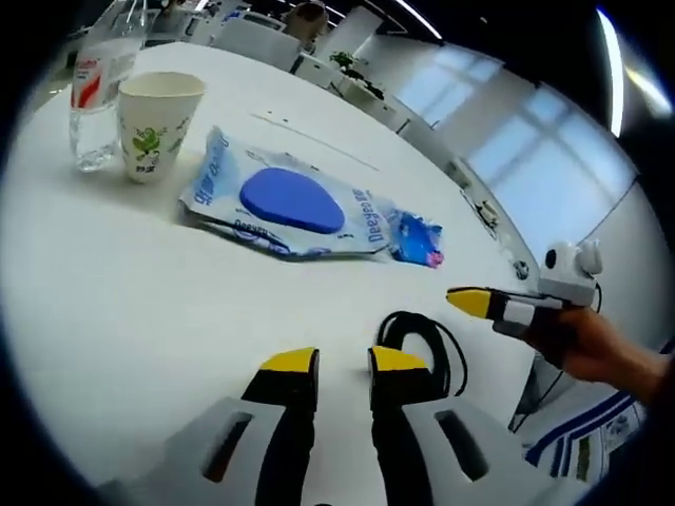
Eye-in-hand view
Question: How much distance separates the camera from point [342, 347]?
(A) 15.6 centimeters
(B) 88.9 centimeters
(C) 27.9 centimeters
(D) 49.8 centimeters
Answer: (A)

Question: Estimate depth: point [443, 330].
(A) 24.4 centimeters
(B) 13.9 centimeters
Answer: (A)

Question: Which is closest to the camera between point [216, 133] and point [324, 371]?
(A) point [216, 133]
(B) point [324, 371]
Answer: (B)

Question: Next: point [300, 308] or point [499, 193], which is closer to the camera?
(A) point [300, 308]
(B) point [499, 193]
Answer: (A)

Question: Report the depth value at point [175, 173].
(A) 24.8 centimeters
(B) 14.6 centimeters
Answer: (B)

Question: need distance point [216, 133] to point [324, 371]
(A) 21.8 centimeters
(B) 45.9 centimeters
Answer: (A)

